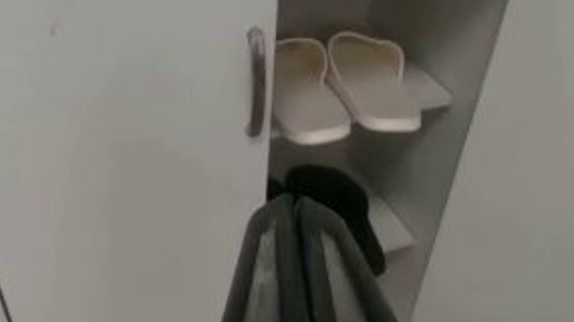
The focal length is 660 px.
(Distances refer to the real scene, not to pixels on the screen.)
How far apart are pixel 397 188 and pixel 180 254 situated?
0.350 metres

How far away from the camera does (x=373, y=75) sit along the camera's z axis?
665 mm

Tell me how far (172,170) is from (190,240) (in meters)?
0.076

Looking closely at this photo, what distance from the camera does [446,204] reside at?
0.715 meters

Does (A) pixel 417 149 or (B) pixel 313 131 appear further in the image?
(A) pixel 417 149

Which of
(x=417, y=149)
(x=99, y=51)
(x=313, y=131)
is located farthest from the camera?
(x=417, y=149)

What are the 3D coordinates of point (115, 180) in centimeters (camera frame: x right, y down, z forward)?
(-12.6, 1.4, 47.9)

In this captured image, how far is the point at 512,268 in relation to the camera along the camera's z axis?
0.693 metres

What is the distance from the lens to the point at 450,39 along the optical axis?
0.670 metres

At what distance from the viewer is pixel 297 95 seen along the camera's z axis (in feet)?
2.044

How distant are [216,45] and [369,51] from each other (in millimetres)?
258

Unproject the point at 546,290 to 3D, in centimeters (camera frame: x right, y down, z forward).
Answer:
(26.7, 13.5, 68.7)

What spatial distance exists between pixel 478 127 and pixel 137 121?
0.323 meters

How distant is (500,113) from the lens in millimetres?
611

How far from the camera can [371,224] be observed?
803 mm

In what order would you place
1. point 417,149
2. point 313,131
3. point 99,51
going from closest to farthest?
point 99,51
point 313,131
point 417,149

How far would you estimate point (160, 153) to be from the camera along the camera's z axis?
48.3cm

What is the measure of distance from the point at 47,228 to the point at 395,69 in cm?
37.3

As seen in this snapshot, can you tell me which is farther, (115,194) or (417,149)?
(417,149)

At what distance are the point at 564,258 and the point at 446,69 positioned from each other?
220mm

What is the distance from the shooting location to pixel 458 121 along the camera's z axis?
678 mm

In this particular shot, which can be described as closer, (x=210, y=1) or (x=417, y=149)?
(x=210, y=1)

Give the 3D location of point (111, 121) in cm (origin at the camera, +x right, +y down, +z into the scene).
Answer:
(-12.0, -2.6, 45.2)
